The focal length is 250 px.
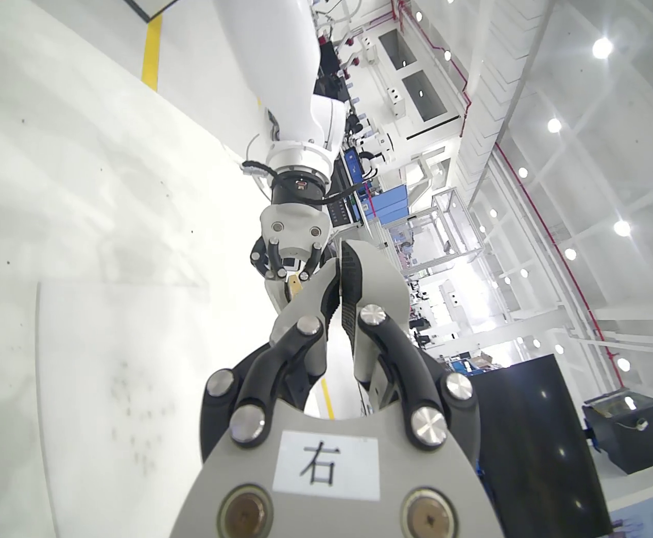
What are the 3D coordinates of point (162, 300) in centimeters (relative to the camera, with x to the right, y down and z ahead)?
(-22.8, 4.6, 33.8)

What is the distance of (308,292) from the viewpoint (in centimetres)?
10.7

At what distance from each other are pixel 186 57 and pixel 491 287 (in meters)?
7.424

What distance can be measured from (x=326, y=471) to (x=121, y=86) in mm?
605

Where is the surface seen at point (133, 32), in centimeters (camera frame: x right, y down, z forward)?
(-140.7, -171.5, 152.7)

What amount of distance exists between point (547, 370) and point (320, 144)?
2.406m

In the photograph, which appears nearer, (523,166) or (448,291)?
(523,166)

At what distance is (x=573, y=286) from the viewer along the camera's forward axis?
4367mm

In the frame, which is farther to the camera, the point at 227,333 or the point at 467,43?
the point at 467,43

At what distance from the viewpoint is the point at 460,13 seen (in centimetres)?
396.8

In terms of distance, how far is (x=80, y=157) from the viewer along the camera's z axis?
11.49 inches

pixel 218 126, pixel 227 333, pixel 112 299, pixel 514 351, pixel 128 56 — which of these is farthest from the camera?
pixel 514 351

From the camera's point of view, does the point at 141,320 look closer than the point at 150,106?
Yes

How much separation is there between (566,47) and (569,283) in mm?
3957

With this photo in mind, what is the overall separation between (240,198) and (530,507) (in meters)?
2.797

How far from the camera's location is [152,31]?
172.1 centimetres

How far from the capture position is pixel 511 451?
1739 mm

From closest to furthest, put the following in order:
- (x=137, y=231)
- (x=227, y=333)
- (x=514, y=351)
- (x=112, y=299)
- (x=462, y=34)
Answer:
(x=112, y=299), (x=137, y=231), (x=227, y=333), (x=462, y=34), (x=514, y=351)

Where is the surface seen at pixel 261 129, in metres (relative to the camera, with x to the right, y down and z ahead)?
(-0.859, -1.873, 3.198)

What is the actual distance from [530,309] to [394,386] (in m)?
7.413

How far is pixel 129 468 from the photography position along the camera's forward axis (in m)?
0.236

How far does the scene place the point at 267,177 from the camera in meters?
0.267

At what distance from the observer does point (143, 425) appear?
10.37 inches
